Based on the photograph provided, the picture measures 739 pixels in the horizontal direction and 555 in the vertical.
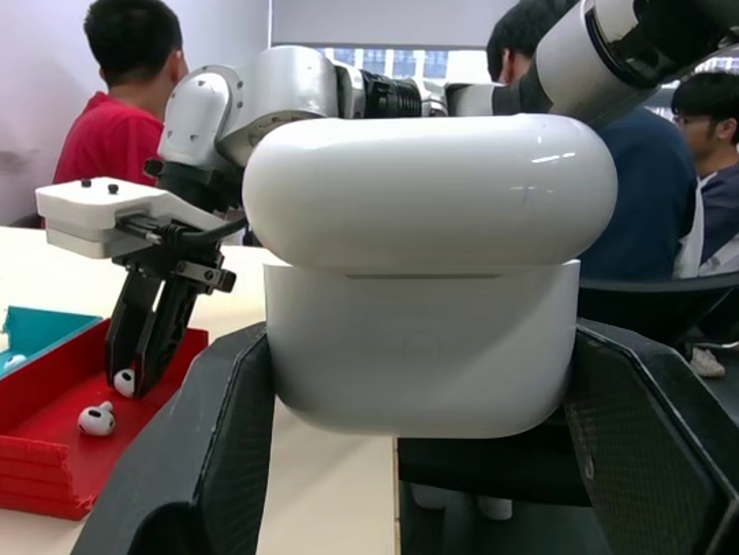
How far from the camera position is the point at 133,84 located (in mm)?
945

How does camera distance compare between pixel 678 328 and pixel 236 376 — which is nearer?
pixel 236 376

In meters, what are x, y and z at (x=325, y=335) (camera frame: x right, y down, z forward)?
(-0.007, 0.009, 0.086)

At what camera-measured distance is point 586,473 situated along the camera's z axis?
0.277 feet

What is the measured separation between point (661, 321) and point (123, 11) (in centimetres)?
104.7

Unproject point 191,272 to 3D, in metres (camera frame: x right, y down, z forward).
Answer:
(-0.100, -0.003, 0.299)

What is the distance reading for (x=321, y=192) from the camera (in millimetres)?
74

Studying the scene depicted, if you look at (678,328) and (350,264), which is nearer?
(350,264)

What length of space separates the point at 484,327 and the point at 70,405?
0.989 ft

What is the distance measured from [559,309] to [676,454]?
27 mm

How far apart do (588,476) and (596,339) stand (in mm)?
22

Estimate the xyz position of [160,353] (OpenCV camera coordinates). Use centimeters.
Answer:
(-12.4, 4.5, 31.3)

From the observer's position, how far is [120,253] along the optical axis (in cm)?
27.1

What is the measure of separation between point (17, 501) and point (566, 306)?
0.833 feet

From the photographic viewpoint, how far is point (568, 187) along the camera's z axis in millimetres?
73

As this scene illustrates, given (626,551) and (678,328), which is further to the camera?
(678,328)

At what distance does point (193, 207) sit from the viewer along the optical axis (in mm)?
289

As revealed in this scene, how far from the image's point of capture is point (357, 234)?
76 mm

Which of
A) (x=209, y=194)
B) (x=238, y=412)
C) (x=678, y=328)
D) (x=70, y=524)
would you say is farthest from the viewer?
(x=678, y=328)

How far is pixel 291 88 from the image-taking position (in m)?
0.292

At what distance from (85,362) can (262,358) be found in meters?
0.290

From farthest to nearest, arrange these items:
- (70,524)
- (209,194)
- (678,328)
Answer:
1. (678,328)
2. (209,194)
3. (70,524)

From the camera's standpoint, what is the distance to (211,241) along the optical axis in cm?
29.4
